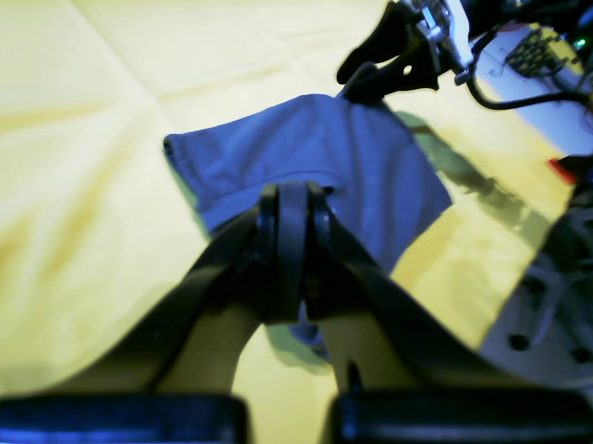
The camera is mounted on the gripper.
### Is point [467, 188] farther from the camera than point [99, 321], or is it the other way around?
Point [467, 188] is further.

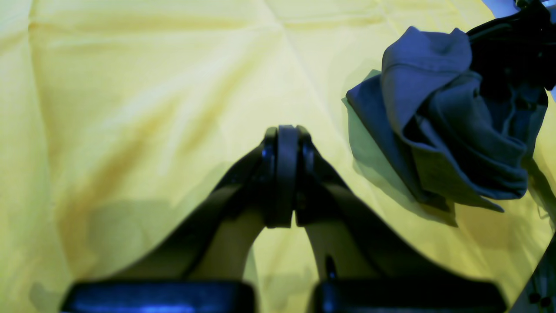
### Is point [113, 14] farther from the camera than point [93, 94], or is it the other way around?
Point [113, 14] is further.

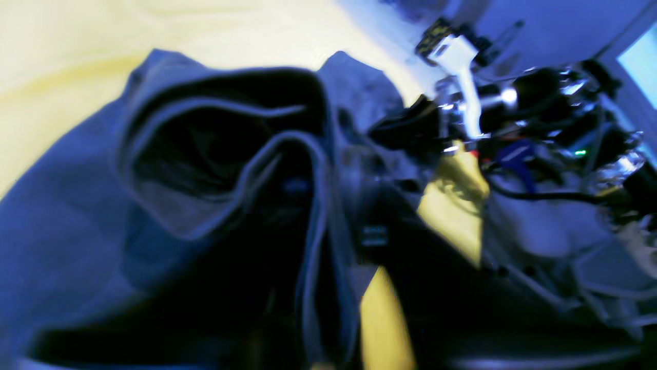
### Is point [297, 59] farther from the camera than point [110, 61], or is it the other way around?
Point [297, 59] is further.

